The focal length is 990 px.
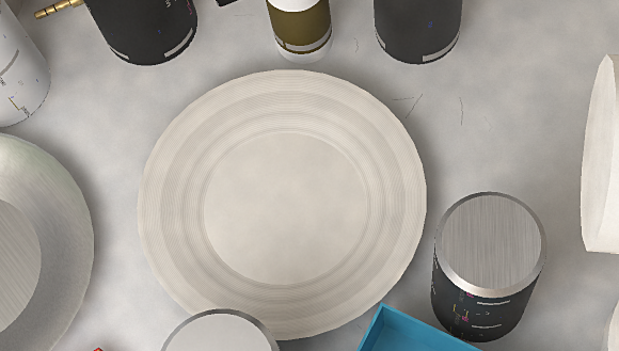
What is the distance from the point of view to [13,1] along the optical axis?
2.620 ft

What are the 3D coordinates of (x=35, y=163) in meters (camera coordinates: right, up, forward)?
(-0.200, 0.008, 0.736)

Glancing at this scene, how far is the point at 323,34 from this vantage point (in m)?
0.745

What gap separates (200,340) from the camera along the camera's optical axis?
58.0cm

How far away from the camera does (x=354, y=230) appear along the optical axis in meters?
0.709

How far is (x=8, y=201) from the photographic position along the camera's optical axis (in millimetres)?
743

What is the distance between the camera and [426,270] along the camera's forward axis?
0.697 meters

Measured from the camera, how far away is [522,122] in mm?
734

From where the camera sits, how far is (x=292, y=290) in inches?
27.32

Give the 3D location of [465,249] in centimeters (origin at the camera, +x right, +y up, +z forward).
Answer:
(9.1, -4.3, 57.3)

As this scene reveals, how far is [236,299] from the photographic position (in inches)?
27.16

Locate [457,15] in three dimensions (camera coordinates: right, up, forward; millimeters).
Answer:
(108, 117, 720)
